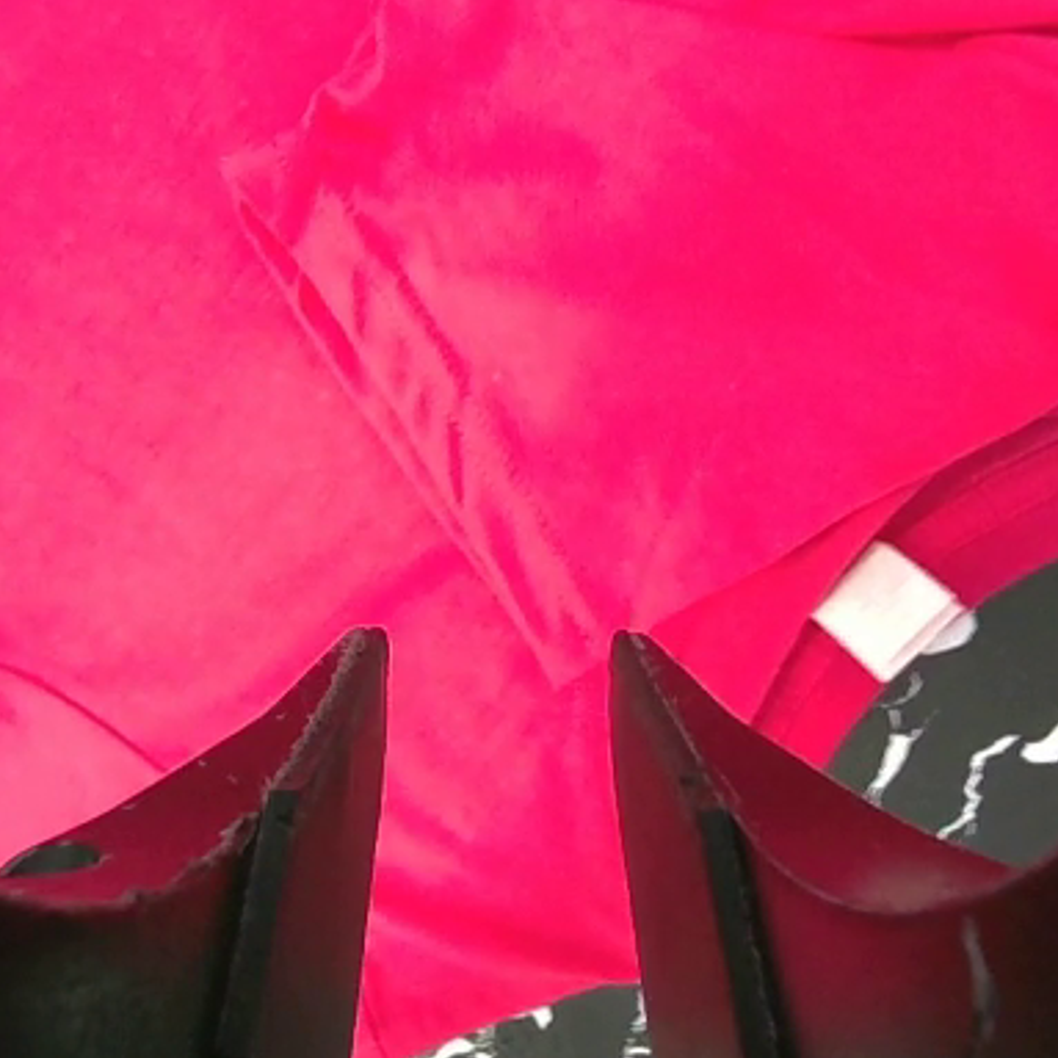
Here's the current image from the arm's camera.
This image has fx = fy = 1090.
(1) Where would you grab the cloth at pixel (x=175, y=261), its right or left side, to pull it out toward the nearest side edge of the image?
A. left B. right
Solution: A
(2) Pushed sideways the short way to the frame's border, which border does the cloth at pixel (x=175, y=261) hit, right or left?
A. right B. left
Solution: B
